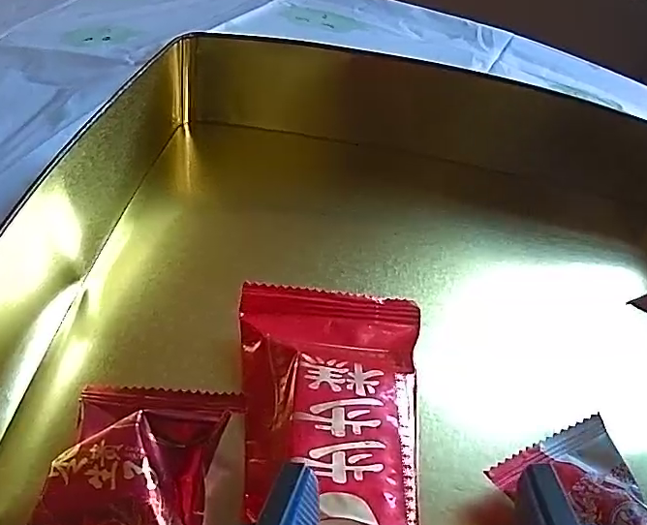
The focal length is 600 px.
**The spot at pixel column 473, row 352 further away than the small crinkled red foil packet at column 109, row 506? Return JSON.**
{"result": true}

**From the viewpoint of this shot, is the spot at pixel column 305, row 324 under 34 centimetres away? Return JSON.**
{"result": true}

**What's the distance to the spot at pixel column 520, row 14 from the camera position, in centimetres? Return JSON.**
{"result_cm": 125.8}

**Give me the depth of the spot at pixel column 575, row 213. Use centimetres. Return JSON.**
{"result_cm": 28.1}

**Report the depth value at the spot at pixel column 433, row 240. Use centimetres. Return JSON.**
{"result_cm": 25.5}

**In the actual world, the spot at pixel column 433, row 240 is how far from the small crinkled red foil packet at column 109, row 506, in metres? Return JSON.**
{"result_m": 0.176}

